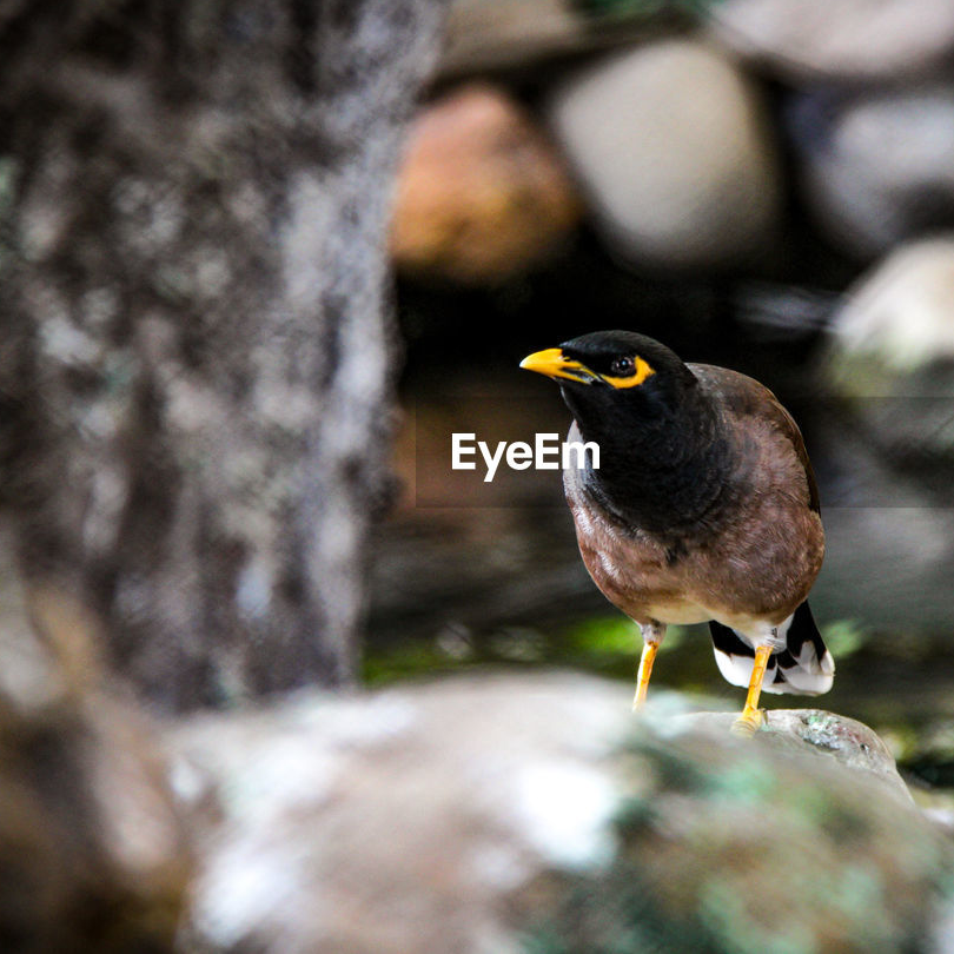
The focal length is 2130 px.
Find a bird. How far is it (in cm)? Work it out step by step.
Location: (695, 508)
Opposite edges: (598, 332), (794, 691)
Apparent span = sqrt((794 - 598)^2 + (691 - 332)^2) = 409 px
Physical span ≈ 19.2 cm
Distance from the camera = focal length * physical span / apparent span = 2130 * 19.2 / 409 = 100.0 cm
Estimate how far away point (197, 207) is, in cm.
90.9
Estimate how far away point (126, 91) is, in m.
0.886
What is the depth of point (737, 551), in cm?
100.2
